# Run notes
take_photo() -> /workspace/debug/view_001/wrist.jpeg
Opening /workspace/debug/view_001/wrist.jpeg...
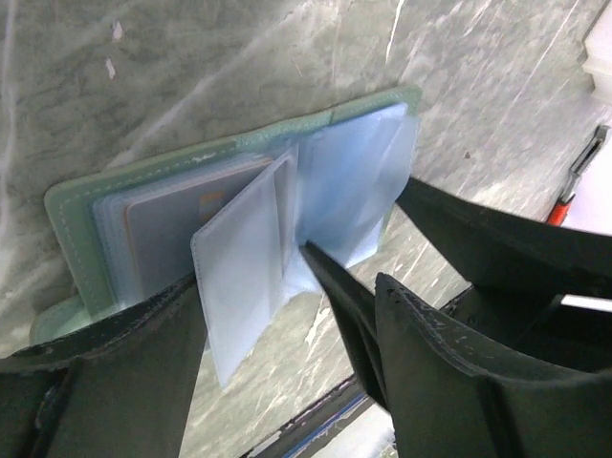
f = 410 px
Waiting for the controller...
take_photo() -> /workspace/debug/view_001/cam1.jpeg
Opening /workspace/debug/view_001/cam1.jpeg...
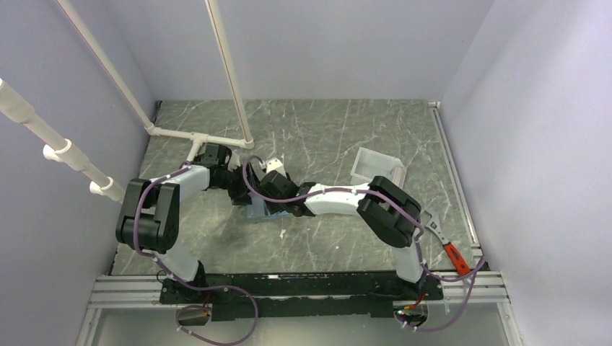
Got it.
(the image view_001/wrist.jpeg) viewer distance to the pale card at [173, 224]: 135 mm.
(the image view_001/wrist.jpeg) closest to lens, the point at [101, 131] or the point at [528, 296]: The point at [101, 131].
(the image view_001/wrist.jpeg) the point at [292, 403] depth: 325 mm.
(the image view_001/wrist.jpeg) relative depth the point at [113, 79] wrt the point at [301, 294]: -130 mm.
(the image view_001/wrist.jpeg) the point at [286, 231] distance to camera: 177 mm.
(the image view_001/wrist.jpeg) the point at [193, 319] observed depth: 127 mm.
